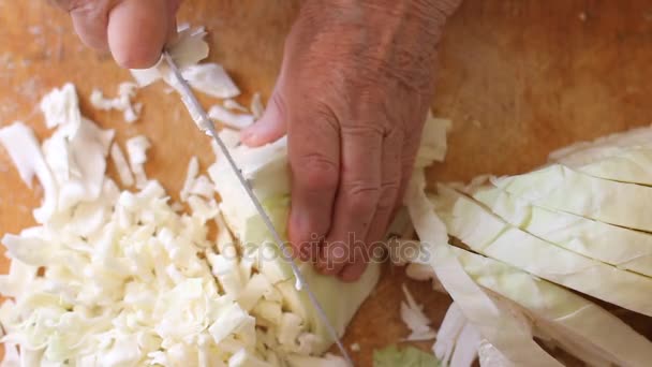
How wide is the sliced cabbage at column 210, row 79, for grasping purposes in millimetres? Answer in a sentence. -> To grasp the sliced cabbage at column 210, row 79, the gripper must open about 17 mm.
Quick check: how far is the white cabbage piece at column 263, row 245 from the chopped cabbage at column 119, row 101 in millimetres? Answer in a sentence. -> The estimated distance from the chopped cabbage at column 119, row 101 to the white cabbage piece at column 263, row 245 is 123 mm.
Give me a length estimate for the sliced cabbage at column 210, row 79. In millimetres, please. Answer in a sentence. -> Judging from the image, the sliced cabbage at column 210, row 79 is about 34 mm long.
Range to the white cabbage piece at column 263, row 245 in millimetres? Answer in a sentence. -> Seen from the camera, the white cabbage piece at column 263, row 245 lies at a depth of 495 mm.
